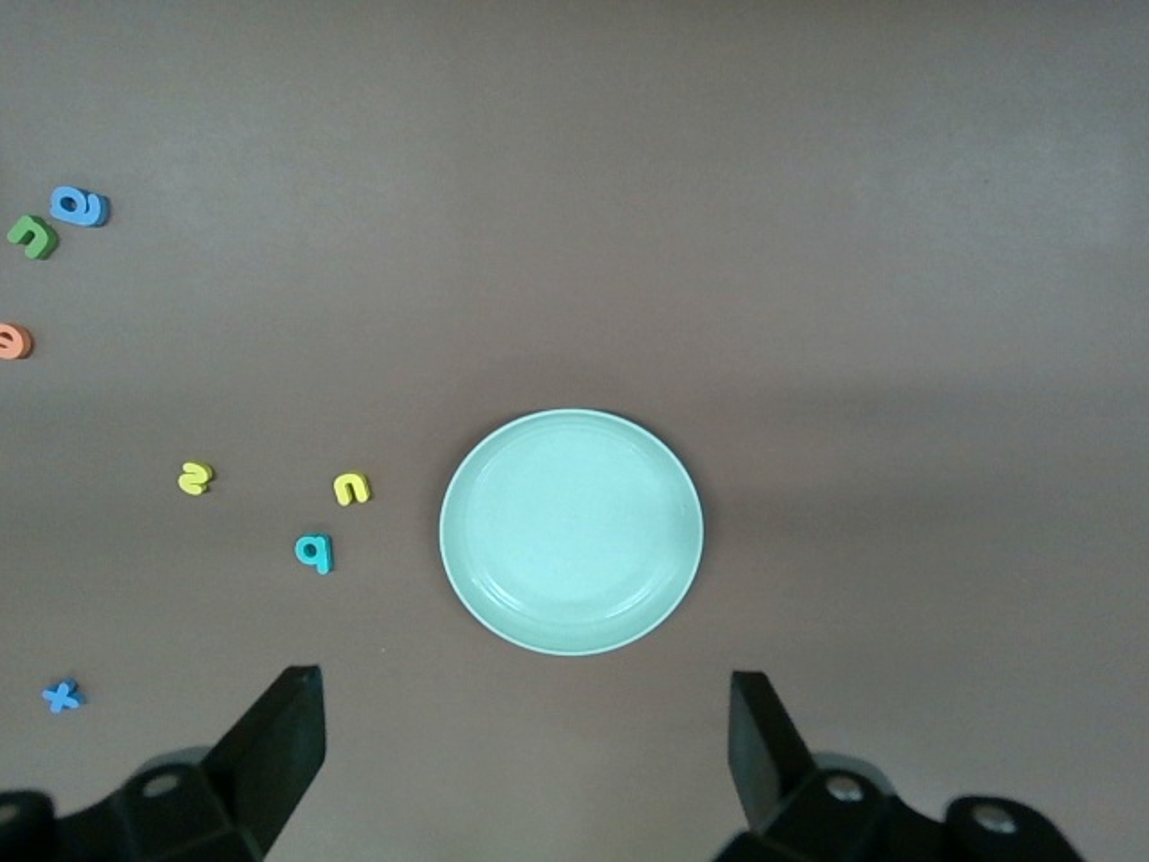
<question>How far back from the lens is the blue plate near (571, 512)? Tell me briefly.</question>
<answer>The camera is 54.3 cm from the blue plate near (571, 512).</answer>
<question>Can I get the width of the blue plate near (571, 512)? Tell me briefly.</question>
<answer>It measures about 19.8 cm.</answer>
